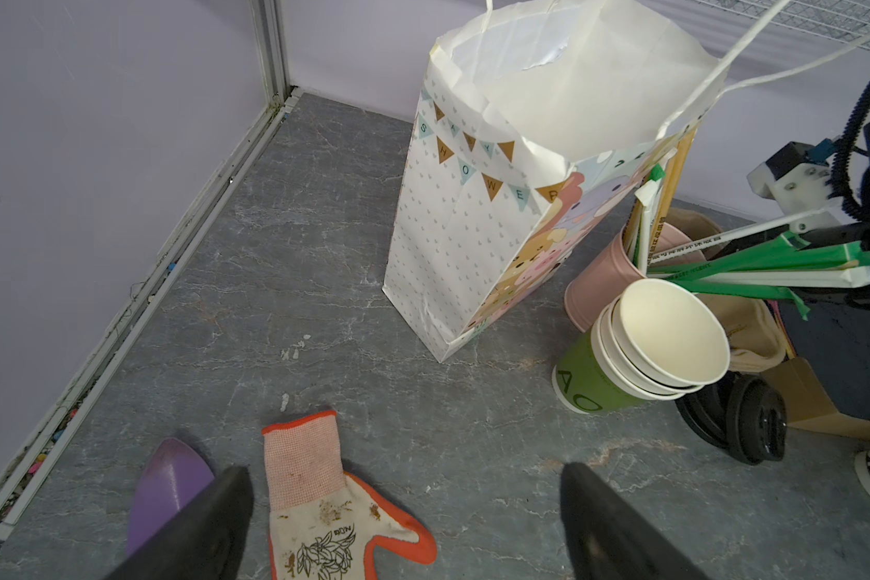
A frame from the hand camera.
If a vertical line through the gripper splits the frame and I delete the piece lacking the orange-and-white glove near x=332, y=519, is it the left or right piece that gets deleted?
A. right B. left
A. right
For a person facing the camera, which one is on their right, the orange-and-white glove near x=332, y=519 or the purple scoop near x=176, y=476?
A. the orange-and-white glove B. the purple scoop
B. the purple scoop
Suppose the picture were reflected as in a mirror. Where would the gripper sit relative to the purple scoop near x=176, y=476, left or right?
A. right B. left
B. left
